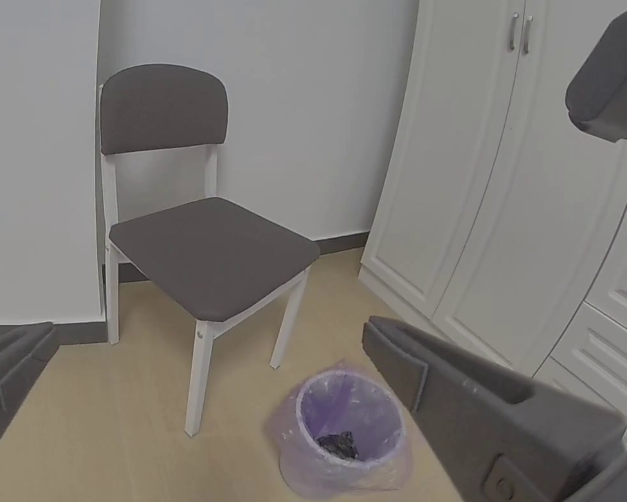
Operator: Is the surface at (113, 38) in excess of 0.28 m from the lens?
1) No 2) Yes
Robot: 2)
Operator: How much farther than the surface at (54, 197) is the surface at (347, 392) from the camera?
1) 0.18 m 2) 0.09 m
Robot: 1)
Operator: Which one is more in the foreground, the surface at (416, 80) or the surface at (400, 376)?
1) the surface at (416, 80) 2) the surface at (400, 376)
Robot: 2)
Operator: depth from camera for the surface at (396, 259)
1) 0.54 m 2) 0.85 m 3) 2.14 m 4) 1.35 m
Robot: 4)
